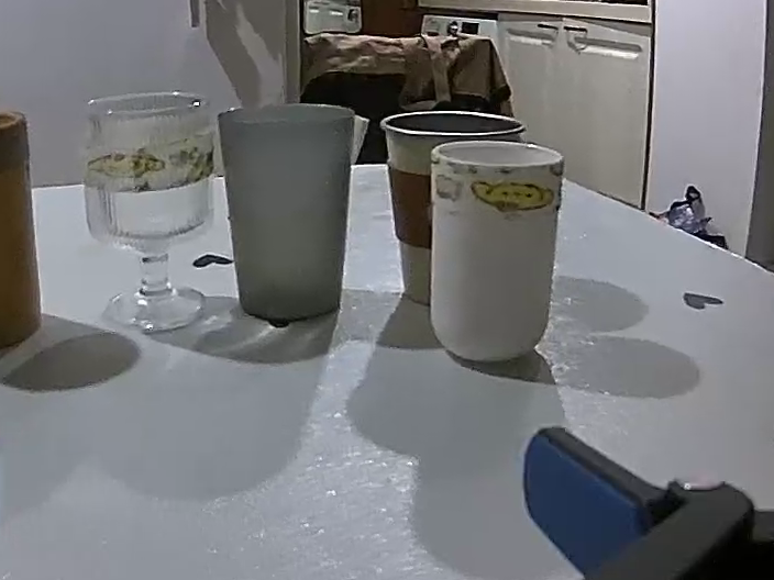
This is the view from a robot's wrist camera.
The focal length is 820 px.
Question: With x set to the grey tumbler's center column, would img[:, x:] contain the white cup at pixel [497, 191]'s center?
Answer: yes

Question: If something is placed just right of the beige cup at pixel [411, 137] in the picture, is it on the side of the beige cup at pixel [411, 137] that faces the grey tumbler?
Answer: no

